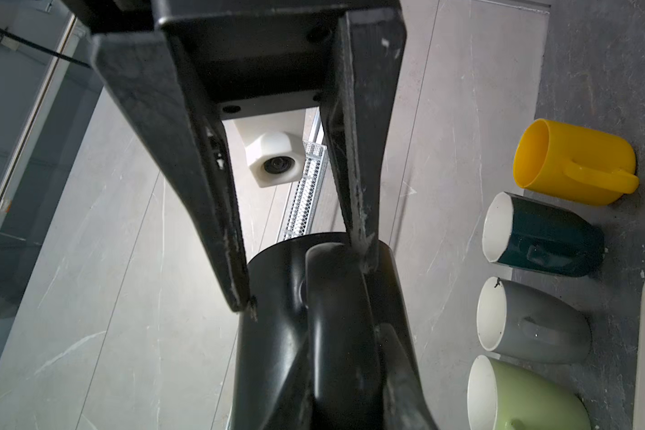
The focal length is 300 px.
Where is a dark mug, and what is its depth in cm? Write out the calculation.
Position in the image: (537, 237)
Endpoints: (536, 270), (551, 206)
Span in pixels = √((551 − 536)² + (270 − 206)²) = 66 px
Actual span ≈ 7.3 cm
Depth = focal length × actual span ÷ span in pixels = 300 × 7.3 ÷ 66 = 33.2 cm
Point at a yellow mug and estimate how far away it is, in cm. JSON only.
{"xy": [574, 163], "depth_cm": 30.7}
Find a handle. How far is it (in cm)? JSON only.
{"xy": [616, 180], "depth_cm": 29.1}
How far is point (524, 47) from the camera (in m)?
0.67
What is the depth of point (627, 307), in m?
0.31
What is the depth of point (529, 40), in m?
0.67
